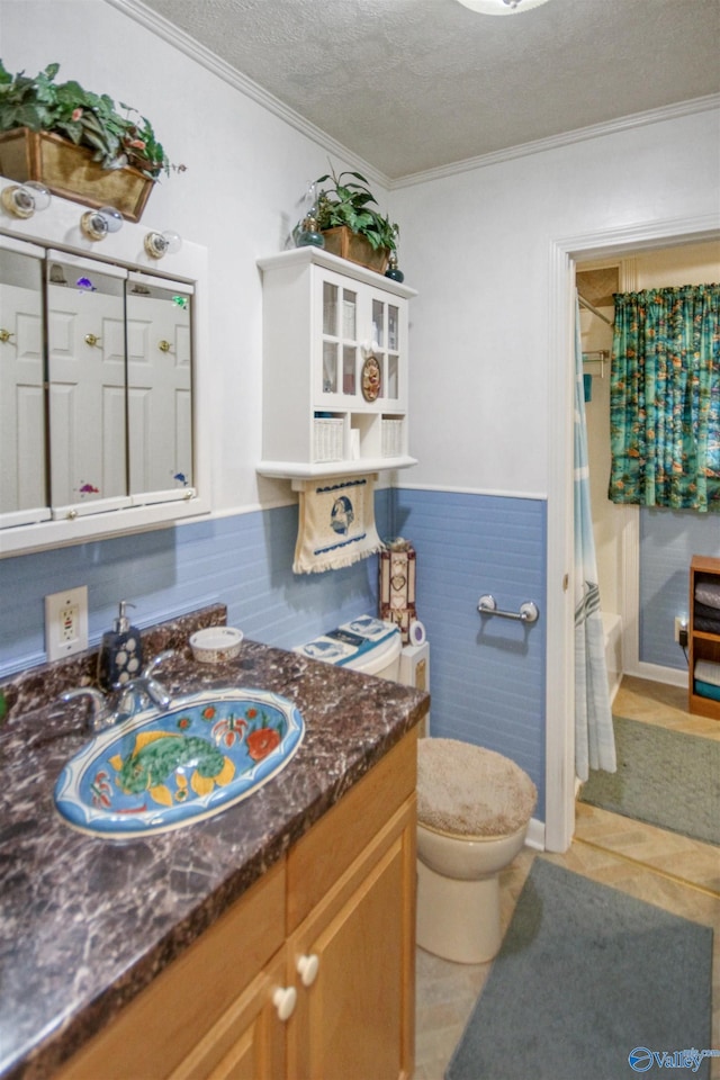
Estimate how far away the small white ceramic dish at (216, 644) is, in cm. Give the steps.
Endpoints: (189, 644), (242, 644)
Real size ≈ 12.1 cm
Size in pixels = 242 − 189 = 53 px
Focal length ≈ 600 px
Distance = focal length × real size / size in pixels = 600 × 12.1 / 53 = 137.0 cm
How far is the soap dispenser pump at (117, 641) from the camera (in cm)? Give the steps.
Endpoints: (121, 602), (121, 687)
Real size ≈ 16.9 cm
Size in pixels = 687 − 602 = 85 px
Distance = focal length × real size / size in pixels = 600 × 16.9 / 85 = 119.3 cm
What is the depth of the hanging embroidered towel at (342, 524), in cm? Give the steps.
Endpoints: (335, 477), (335, 571)
Real size ≈ 28.5 cm
Size in pixels = 571 − 477 = 94 px
Distance = focal length × real size / size in pixels = 600 × 28.5 / 94 = 181.9 cm
